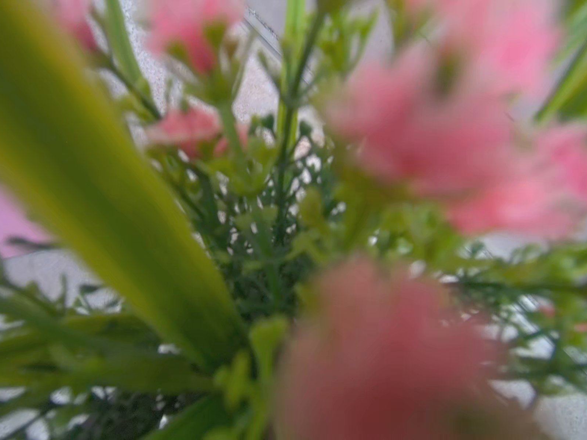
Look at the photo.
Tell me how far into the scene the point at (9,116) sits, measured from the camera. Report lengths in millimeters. ~43mm
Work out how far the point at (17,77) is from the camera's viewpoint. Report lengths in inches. ~1.7in
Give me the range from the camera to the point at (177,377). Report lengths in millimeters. ~71mm
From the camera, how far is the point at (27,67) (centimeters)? ~4.3cm
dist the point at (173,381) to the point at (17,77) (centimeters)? ~7.4cm
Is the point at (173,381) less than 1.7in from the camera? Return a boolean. False
